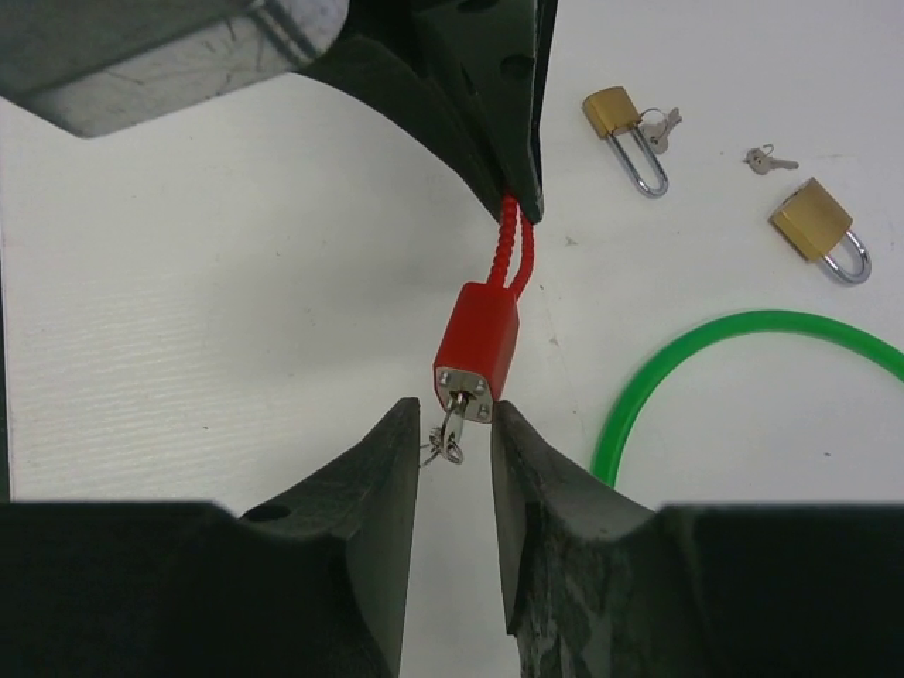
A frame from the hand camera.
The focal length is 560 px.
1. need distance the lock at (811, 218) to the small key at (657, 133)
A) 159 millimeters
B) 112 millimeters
B
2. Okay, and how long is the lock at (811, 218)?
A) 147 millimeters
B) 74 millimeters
B
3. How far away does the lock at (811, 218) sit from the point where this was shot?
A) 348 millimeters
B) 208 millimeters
A
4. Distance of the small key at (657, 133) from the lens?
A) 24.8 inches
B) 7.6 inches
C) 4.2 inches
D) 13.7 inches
D
